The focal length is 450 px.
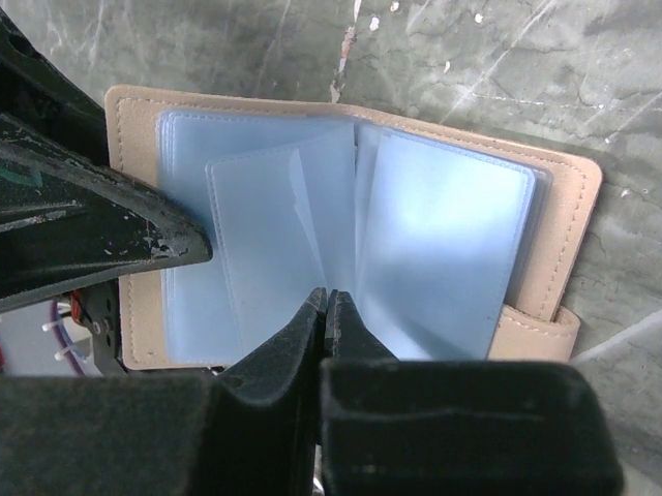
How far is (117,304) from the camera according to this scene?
31.5 centimetres

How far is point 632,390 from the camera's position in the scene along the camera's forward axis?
117 mm

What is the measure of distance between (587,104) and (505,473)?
109 mm

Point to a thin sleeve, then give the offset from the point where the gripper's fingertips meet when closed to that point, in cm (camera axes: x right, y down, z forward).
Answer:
(259,243), offset (-2.4, -1.9, -0.2)

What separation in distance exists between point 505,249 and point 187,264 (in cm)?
9.4

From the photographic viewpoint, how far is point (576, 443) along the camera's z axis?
29 mm

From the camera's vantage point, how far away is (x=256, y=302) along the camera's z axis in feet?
0.507

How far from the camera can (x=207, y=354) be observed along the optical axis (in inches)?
6.34

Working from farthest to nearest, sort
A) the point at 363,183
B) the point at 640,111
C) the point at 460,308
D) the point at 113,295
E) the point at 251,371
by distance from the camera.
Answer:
the point at 113,295 > the point at 363,183 > the point at 460,308 > the point at 640,111 > the point at 251,371

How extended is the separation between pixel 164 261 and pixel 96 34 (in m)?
0.205

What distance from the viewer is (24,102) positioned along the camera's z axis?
0.447 ft

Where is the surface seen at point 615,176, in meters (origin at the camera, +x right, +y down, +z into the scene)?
(0.071, -0.018, 0.108)

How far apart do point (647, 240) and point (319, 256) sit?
0.095 meters

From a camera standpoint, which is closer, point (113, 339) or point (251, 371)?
point (251, 371)

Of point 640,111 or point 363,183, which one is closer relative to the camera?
point 640,111

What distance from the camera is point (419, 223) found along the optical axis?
0.448 feet

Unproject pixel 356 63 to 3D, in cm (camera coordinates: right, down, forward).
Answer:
(0.9, -6.3, 15.2)

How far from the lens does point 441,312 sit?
13.7 cm
